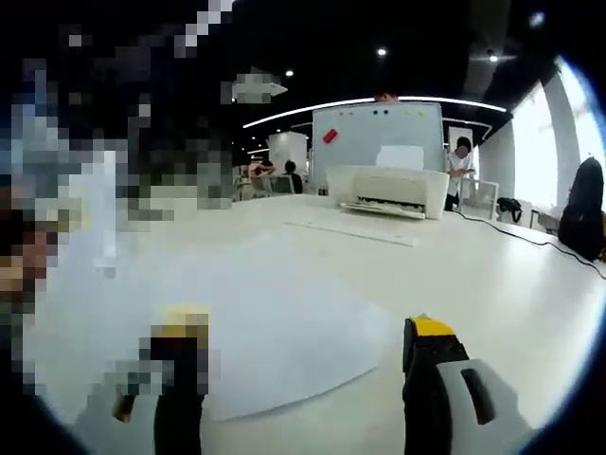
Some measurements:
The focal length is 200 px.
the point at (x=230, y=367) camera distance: 0.095 m
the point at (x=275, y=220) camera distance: 0.496 m
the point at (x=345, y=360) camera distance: 0.103 m
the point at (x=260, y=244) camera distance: 0.323 m
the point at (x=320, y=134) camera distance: 1.250 m
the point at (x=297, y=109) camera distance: 4.012 m
